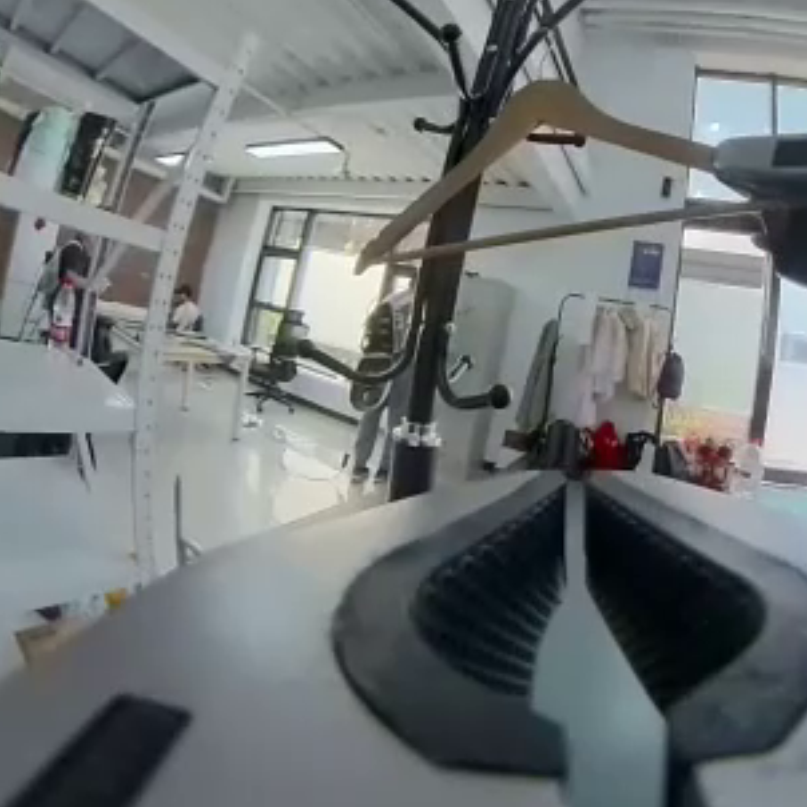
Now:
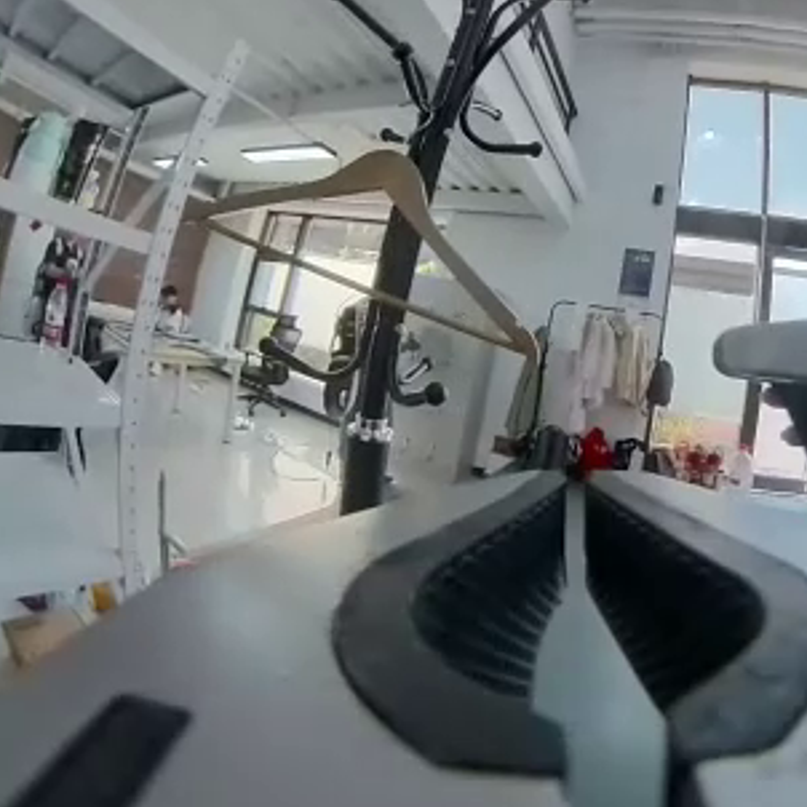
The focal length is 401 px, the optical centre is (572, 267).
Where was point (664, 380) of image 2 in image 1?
[674, 373]
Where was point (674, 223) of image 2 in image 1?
[683, 215]
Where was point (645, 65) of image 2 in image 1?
[652, 56]
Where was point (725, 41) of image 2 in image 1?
[732, 32]
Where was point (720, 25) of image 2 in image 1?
[727, 16]
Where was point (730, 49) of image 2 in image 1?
[737, 40]
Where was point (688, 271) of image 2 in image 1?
[696, 263]
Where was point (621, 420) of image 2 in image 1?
[632, 413]
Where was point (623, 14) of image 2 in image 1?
[631, 5]
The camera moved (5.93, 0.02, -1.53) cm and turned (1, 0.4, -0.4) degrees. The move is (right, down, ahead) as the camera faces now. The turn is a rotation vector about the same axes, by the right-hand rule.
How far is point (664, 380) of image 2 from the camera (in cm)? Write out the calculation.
Match in image 1: (674, 373)
Lens distortion: small
Corrected for the turn = (674, 373) rotated by (-1, -0.4, 0.4) degrees = (671, 381)
Disparity in x = 671 - 664 = 7 px, too small to triangulate
Depth by eye ~ 332.1 cm
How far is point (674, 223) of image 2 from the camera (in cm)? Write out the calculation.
Match in image 1: (683, 215)
Lens distortion: small
Corrected for the turn = (683, 215) rotated by (-1, -0.4, 0.4) degrees = (680, 223)
Disparity in x = 680 - 674 = 6 px, too small to triangulate
Depth by eye ~ 391.0 cm
